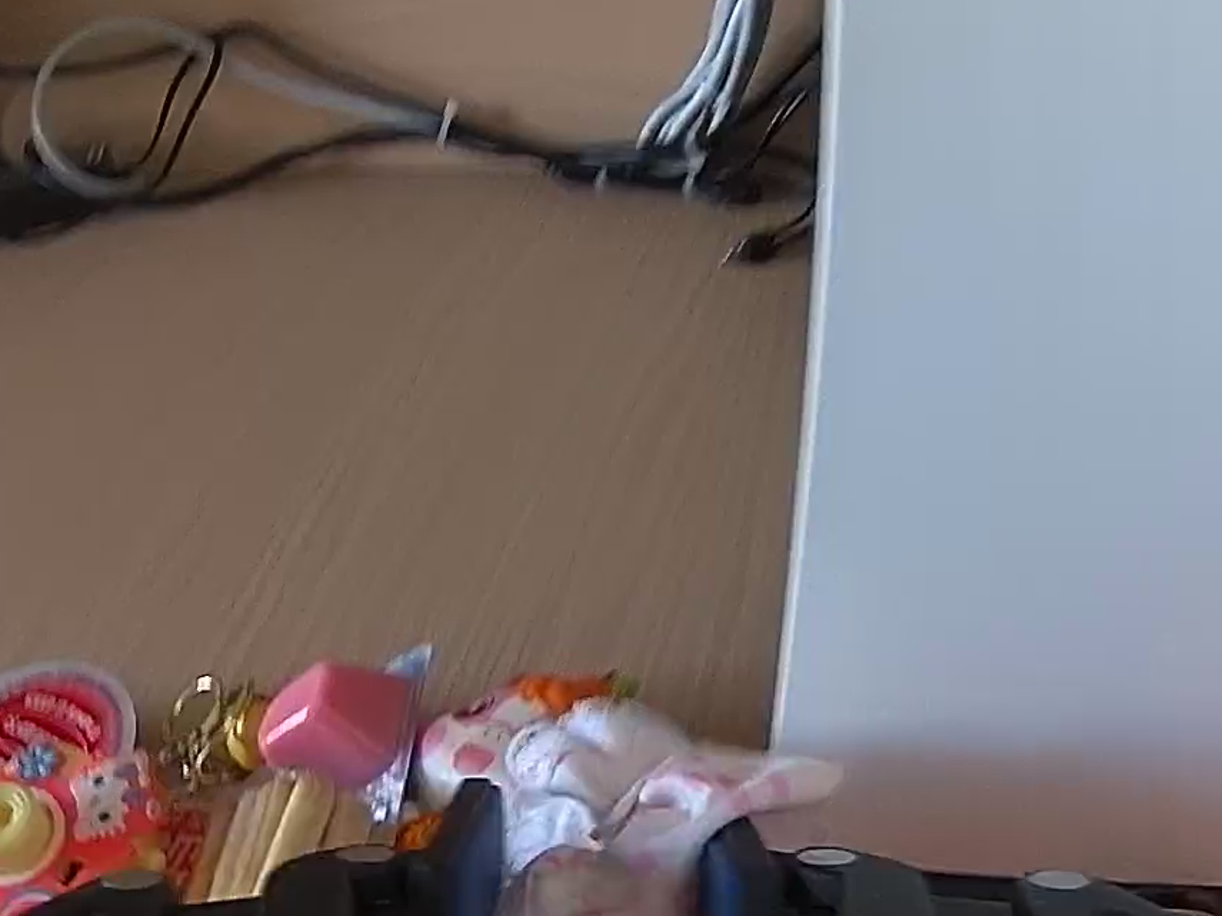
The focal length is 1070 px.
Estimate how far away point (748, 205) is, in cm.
51.1
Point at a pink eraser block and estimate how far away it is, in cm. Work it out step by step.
Position in the image: (336, 722)
Endpoints: (321, 775), (353, 666)
Span in pixels = sqrt((353 - 321)**2 + (775 - 666)**2) = 114 px
True span ~ 2.4 cm
Distance from the camera = focal length * true span / span in pixels = 1070 * 2.4 / 114 = 22.5 cm
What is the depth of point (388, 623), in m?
0.305
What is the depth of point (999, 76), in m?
0.111
